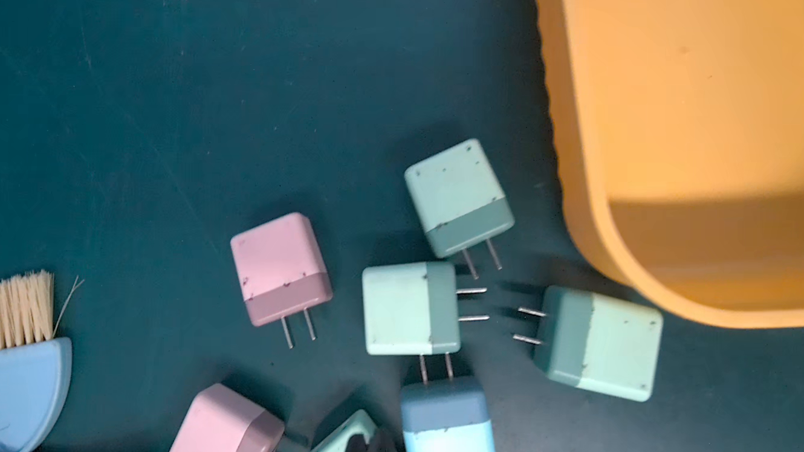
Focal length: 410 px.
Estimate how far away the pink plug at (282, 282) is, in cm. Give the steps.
Actual span ≈ 4.4 cm
Opposite edges: (243, 296), (325, 269)
Span in the image = √((325 - 243)² + (296 - 269)²) = 86 px
Depth = focal length × actual span / span in the image = 410 × 4.4 / 86 = 21.0 cm
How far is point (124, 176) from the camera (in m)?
0.248
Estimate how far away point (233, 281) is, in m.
0.234
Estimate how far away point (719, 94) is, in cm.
20.7
